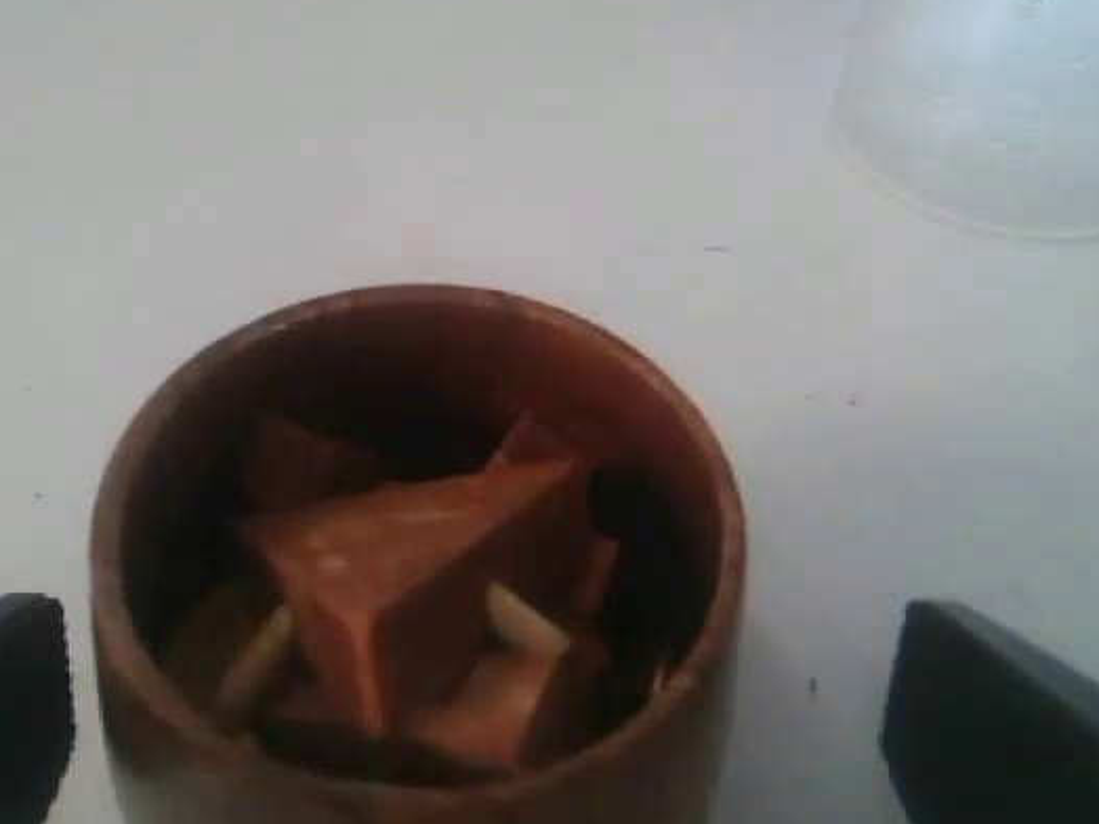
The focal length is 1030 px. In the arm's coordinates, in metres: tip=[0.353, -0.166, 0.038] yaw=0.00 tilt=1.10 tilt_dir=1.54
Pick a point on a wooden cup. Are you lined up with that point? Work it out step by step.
Wooden cup: pixel (427, 804)
Where the gripper would land if lowered straight down: (480, 653)
Error right in the image ≈ -0.006 m
Error up in the image ≈ -0.025 m
Image right, in the arm's axes = (cos(yaw), sin(yaw)) = (cos(0.00), sin(0.00)) = (1.000, 0.000)
Image up, in the arm's axes = (-sin(yaw), cos(yaw)) = (0.000, 1.000)
Move = error right * image right + error up * image up = -0.006 * (1.000, 0.000) + (-0.025) * (0.000, 1.000) = (-0.006, -0.025) m
New position = tip + move = (0.353, -0.166) + (-0.006, -0.025) = (0.347, -0.191) m
Length of the move = sqrt((-0.006)^2 + (-0.025)^2) = 0.026 m
Lined up (within 0.02 m)? 0.026 >= 0.02, so no
